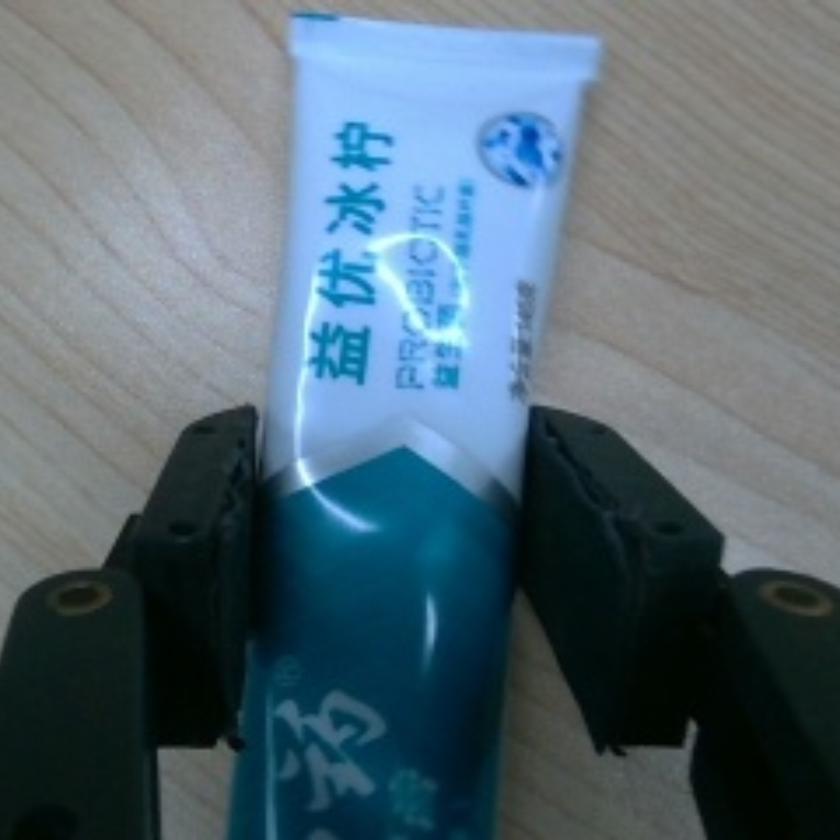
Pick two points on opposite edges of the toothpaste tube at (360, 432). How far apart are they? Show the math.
True size ≈ 3.0 cm
Endpoints: (268, 425), (523, 445)
Apparent size = sqrt((523 - 268)^2 + (445 - 425)^2) = 256 px
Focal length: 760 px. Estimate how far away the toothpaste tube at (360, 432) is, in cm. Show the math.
Distance = focal length * true size / apparent size = 760 * 3.0 / 256 = 8.9 cm
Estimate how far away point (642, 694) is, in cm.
7.1
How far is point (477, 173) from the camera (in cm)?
9.3
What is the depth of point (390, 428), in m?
0.087
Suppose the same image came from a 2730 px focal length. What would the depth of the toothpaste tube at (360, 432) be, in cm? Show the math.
Distance = focal length * true size / apparent size = 2730 * 3.0 / 256 = 32.0 cm
